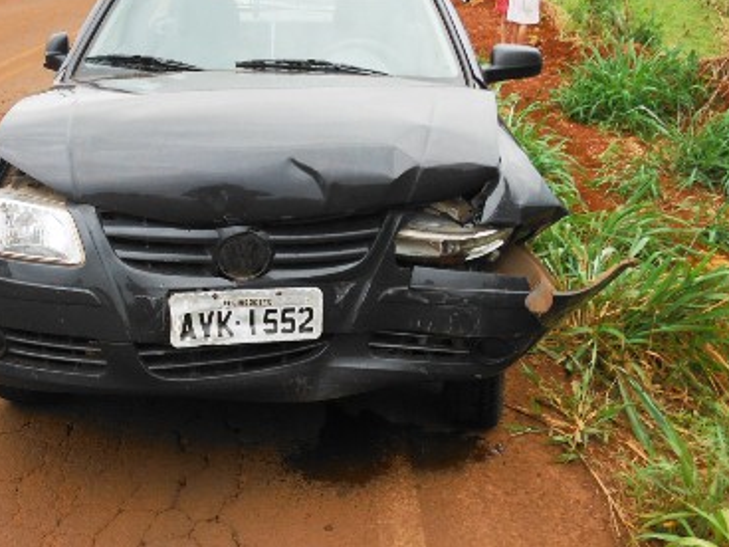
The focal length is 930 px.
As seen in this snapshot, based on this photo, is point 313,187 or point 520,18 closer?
point 313,187

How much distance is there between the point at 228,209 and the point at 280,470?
0.98 meters

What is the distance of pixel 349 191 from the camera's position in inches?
99.3

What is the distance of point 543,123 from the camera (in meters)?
7.70

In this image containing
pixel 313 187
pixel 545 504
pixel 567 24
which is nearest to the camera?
pixel 313 187

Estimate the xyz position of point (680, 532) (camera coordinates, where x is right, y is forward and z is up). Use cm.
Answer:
(90, 277, -74)

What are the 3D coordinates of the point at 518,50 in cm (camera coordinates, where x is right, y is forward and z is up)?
(64, 390, 93)

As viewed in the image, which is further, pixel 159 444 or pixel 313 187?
pixel 159 444

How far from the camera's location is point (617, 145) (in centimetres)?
693

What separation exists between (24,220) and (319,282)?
33.9 inches

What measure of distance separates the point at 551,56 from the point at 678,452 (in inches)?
360

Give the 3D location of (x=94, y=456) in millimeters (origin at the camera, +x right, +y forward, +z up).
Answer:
(-891, 3041, -603)

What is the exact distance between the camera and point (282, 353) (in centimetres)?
263

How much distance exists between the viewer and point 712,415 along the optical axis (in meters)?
3.48

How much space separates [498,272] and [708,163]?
13.0ft

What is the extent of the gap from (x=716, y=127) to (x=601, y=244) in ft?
7.91

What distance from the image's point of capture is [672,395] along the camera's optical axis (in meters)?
3.61

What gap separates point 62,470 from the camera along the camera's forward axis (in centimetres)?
296

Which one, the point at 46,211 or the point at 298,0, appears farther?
the point at 298,0

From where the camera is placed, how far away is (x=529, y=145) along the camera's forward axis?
586 centimetres

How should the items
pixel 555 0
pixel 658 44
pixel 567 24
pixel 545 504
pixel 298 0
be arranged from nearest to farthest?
pixel 545 504
pixel 298 0
pixel 658 44
pixel 567 24
pixel 555 0

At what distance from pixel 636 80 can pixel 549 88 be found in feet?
5.02

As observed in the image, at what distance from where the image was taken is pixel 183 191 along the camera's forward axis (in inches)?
96.9
